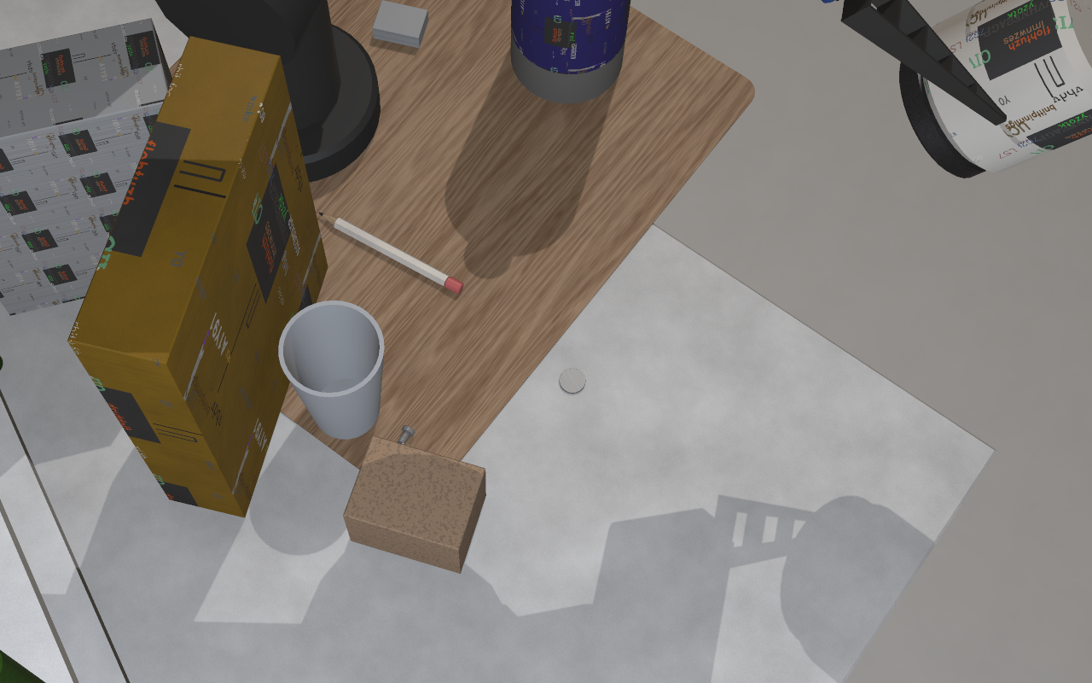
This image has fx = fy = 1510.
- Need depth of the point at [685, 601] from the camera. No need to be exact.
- Roughly 1011 mm from the viewpoint.
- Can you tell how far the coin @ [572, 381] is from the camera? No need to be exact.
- Maybe 1071 mm.
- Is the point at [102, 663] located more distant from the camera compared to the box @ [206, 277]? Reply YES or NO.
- YES
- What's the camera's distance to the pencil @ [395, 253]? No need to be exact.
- It's 1099 mm away.
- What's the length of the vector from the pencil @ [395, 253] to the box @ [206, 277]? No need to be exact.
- Around 297 mm.
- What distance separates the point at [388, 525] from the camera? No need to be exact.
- Depth: 963 mm.
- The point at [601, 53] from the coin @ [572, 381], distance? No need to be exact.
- ~245 mm
